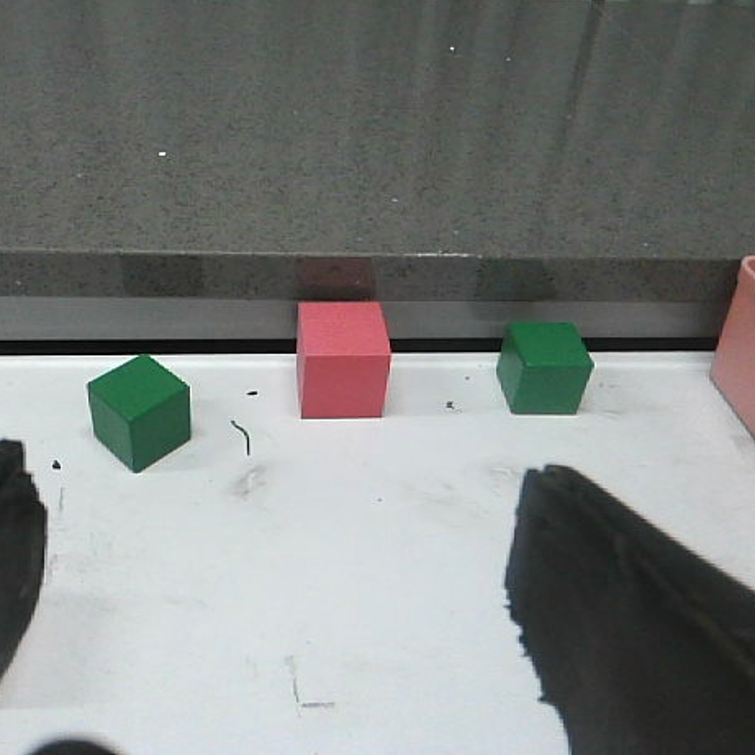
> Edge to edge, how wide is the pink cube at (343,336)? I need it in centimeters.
Somewhere near 6.2 cm.
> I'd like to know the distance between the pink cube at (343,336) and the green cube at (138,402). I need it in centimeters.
Roughly 14.6 cm.
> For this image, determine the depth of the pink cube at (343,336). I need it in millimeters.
554 mm.
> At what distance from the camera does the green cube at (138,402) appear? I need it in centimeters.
51.2 cm.
